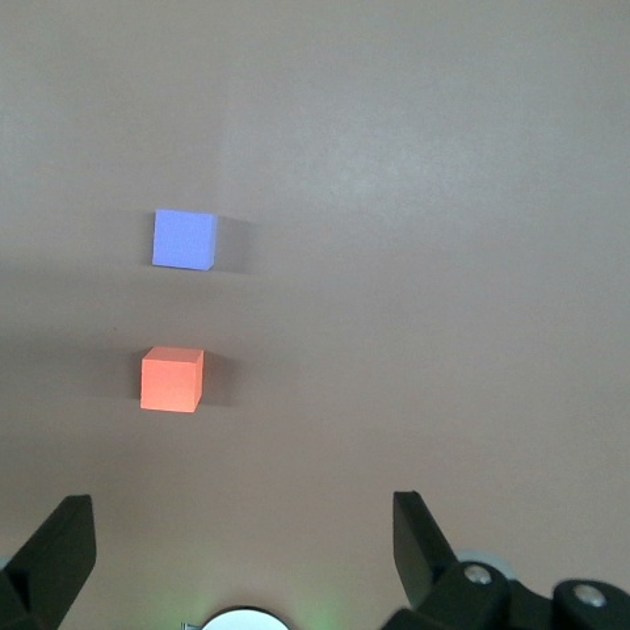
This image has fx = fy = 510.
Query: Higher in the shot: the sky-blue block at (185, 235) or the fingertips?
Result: the sky-blue block at (185, 235)
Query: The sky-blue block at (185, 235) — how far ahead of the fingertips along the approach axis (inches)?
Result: 15.6
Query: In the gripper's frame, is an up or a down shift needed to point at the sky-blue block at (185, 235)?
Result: up
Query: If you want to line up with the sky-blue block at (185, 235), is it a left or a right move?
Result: left
